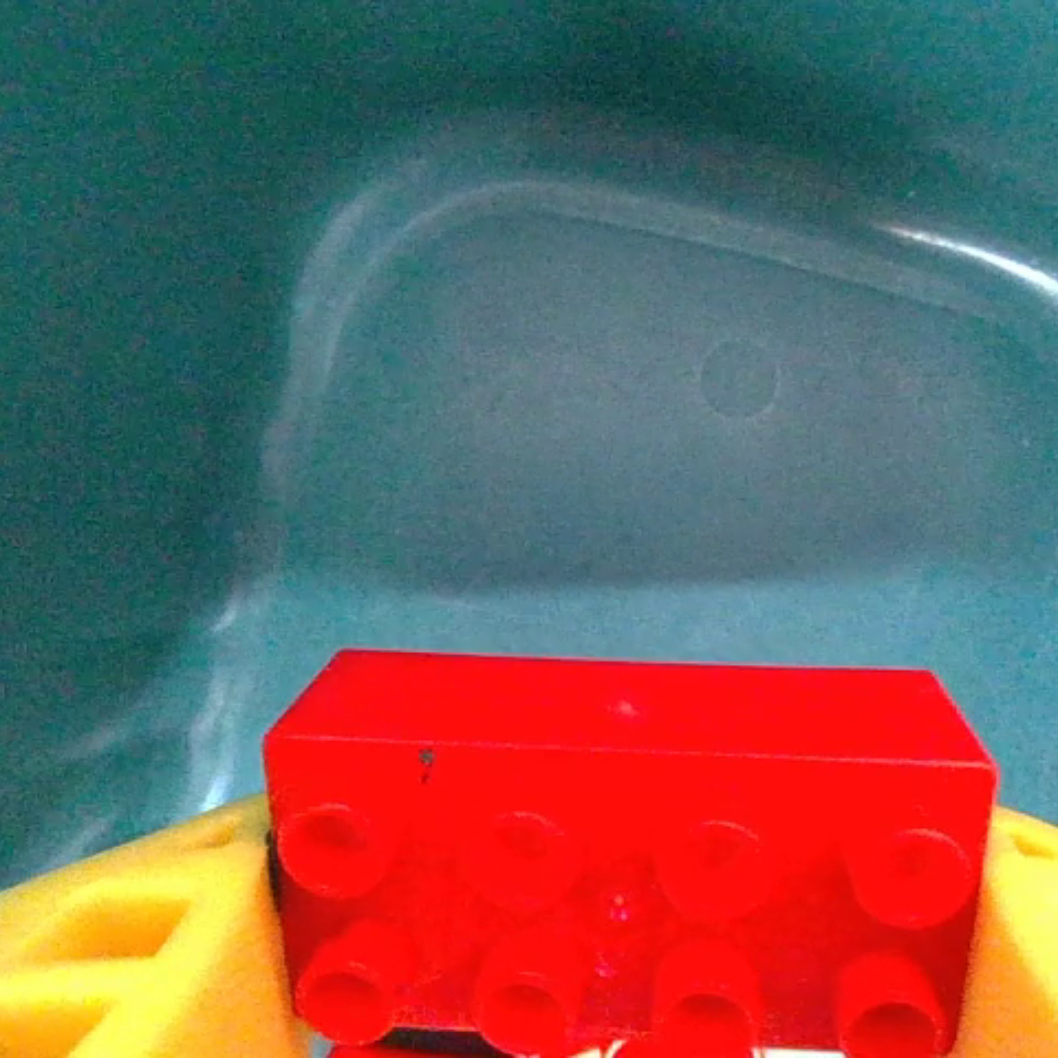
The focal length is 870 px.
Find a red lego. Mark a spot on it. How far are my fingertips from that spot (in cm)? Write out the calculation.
Where the fingertips would meet: at (623, 852), depth ≈ 9.4 cm
Red lego: at (558, 858), depth ≈ 7.4 cm
Forward = object depth − fingertip depth = 7.4 − 9.4 = -2.0 cm
Right of the fingertips ≈ -0.6 cm
Down from the fingertips ≈ -0.7 cm
Distance = √(forward² + right² + down²) = √((-2.0)² + (-0.6)² + (-0.7)²) = 2.2 cm
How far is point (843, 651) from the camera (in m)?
0.137
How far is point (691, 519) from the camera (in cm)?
13.5
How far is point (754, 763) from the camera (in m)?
0.074
